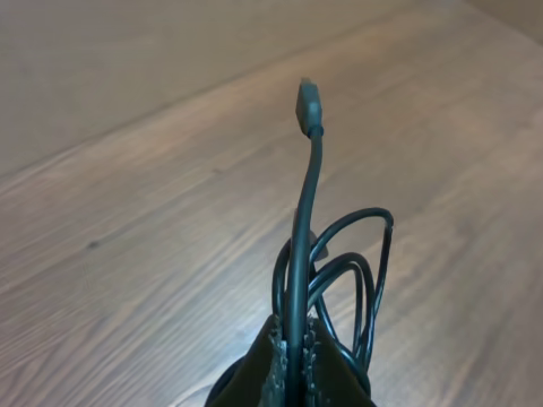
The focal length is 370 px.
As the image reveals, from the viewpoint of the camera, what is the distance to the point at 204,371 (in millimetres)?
380

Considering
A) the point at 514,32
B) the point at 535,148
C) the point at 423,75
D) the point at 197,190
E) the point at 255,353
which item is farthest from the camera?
the point at 514,32

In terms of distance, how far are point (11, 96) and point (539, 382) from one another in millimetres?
684

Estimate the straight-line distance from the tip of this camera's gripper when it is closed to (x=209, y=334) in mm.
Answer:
333

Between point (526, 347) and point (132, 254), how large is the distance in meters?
0.47

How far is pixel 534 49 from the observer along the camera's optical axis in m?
0.73

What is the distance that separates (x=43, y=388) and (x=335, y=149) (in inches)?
17.80

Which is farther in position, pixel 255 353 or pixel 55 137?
pixel 55 137

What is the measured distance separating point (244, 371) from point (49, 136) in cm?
55.0

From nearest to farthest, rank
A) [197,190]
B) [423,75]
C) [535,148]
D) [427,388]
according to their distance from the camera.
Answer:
[427,388] → [197,190] → [535,148] → [423,75]

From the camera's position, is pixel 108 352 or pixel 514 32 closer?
pixel 108 352

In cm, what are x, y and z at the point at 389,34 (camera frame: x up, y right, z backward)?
(35.0, 24.5, -74.0)

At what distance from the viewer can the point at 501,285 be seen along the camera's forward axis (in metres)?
0.44

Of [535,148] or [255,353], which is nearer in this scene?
[255,353]

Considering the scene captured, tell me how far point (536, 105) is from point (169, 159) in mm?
647

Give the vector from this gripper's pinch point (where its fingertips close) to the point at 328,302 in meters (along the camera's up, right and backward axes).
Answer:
(-0.081, 0.060, -0.327)

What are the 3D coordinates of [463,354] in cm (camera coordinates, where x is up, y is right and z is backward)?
(-16.8, 21.4, -39.1)

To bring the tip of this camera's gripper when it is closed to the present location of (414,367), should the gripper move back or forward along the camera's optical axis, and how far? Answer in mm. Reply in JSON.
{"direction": "forward", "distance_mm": 289}

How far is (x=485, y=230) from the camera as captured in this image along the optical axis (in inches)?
18.99

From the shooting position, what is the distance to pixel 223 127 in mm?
576

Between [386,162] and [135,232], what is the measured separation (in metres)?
0.36

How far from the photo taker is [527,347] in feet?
1.30

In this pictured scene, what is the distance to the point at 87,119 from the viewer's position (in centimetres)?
53.1

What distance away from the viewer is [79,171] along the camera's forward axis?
0.52 metres

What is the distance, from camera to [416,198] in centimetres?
50.9

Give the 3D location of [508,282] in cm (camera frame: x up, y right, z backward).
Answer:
(-10.0, 30.0, -44.0)

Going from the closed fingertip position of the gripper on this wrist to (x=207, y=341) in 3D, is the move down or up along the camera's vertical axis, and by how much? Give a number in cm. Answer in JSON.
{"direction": "down", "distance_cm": 11.4}
